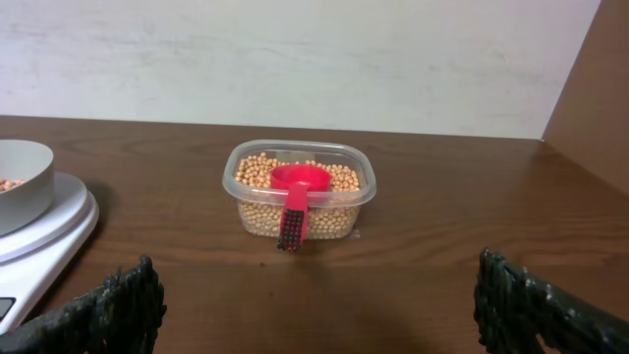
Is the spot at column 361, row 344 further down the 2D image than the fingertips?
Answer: yes
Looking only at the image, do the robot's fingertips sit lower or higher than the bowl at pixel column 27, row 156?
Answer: lower
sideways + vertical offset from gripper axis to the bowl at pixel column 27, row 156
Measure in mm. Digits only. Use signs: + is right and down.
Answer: [-291, 45]
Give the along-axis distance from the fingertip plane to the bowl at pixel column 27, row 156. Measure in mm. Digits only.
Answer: 226
